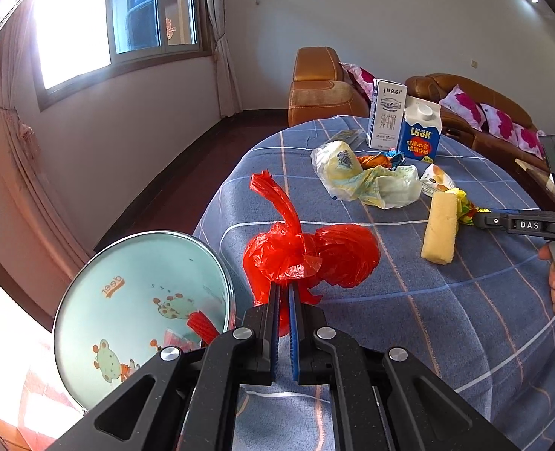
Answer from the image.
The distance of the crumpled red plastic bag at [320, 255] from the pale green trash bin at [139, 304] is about 30.3 centimeters.
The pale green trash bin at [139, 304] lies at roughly 29.2 centimeters from the camera.
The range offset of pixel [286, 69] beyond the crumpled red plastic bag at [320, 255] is 202.5 centimeters.
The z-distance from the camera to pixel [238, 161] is 176.7 centimeters.
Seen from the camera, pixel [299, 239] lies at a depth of 12.3 centimeters.
